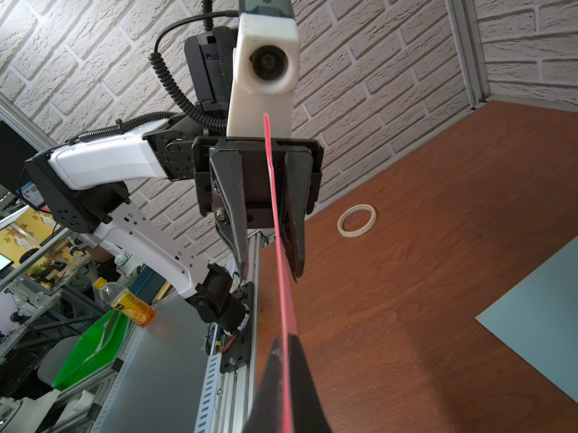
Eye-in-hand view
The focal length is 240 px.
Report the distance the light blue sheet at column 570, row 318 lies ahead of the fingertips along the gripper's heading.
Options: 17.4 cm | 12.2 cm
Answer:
12.2 cm
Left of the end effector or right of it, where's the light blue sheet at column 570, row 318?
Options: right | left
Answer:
right
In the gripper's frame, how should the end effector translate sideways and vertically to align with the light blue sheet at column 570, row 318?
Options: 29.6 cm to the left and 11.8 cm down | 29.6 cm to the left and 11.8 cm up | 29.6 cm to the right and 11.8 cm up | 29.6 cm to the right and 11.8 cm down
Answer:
29.6 cm to the right and 11.8 cm down
